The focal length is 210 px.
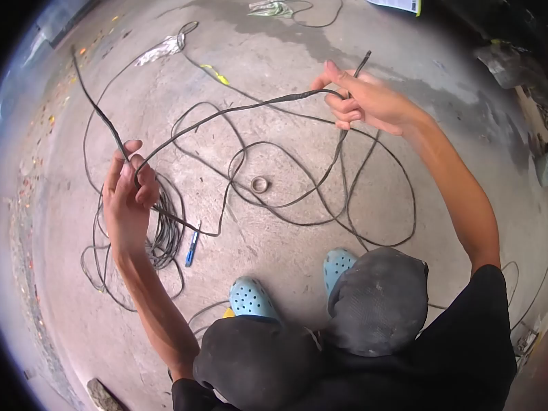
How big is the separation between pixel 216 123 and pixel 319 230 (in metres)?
0.504

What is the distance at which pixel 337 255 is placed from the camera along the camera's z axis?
0.568m

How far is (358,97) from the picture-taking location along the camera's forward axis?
203 millimetres

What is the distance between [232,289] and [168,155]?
50.0 centimetres

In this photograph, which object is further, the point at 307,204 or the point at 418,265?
the point at 307,204

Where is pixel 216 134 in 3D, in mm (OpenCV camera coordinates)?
(-201, -242, 680)

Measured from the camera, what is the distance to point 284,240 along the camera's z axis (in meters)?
0.633

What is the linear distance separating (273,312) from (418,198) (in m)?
0.629

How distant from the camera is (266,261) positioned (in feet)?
2.044

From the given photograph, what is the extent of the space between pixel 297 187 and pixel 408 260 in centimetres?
48.4

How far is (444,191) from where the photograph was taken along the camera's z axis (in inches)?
9.11

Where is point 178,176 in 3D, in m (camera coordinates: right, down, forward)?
(-0.325, -0.099, 0.660)

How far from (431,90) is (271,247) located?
100.4 centimetres

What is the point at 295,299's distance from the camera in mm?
606

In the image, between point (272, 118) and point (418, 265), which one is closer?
point (418, 265)

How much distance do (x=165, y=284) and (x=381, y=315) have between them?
2.201 feet

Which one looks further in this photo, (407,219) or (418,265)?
(407,219)

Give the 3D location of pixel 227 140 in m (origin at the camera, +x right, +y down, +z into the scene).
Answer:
(-0.158, -0.215, 0.675)

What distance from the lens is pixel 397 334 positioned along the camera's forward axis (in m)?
0.154

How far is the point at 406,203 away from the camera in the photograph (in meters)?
0.637

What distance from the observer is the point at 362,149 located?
2.177ft
